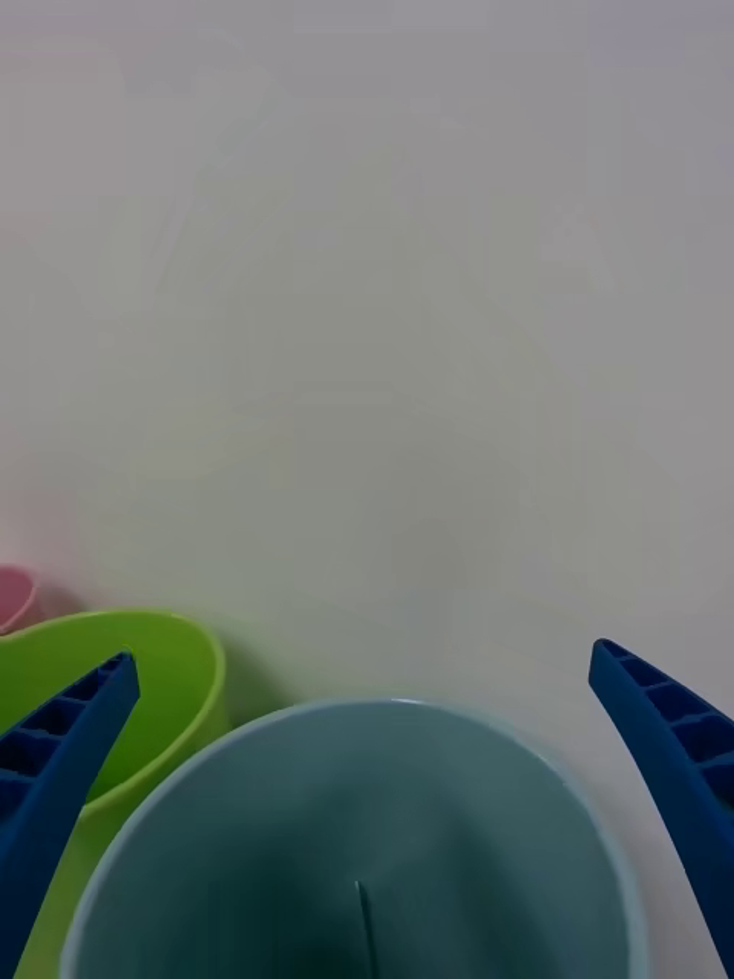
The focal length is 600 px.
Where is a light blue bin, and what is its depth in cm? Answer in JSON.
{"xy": [450, 845], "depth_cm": 25.6}
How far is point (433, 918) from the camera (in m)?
0.259
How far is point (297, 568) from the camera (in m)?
0.307
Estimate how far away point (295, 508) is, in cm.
29.4
